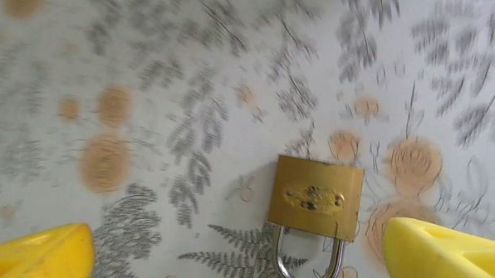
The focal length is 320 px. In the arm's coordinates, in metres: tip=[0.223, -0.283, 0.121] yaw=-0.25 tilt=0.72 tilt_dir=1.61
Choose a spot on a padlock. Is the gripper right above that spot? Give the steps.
Padlock: at (315, 201)
Where the gripper would land: (278, 217)
Gap right in the image ≈ 0.021 m
Gap up in the image ≈ 0.008 m
Image right, in the arm's axes = (cos(yaw), sin(yaw)) = (cos(-0.25), sin(-0.25)) = (0.969, -0.247)
Image up, in the arm's axes = (-sin(yaw), cos(yaw)) = (0.247, 0.969)
Move = gap right × image right + gap up × image up = 0.021 × (0.969, -0.247) + 0.008 × (0.247, 0.969) = (0.022, 0.003) m
Goal = tip + move = (0.223, -0.283) + (0.022, 0.003) = (0.245, -0.280) m
Length of the move = √(0.022² + 0.003²) = 0.022 m
Lined up (within 0.02 m)? 0.022 ≥ 0.02, so no
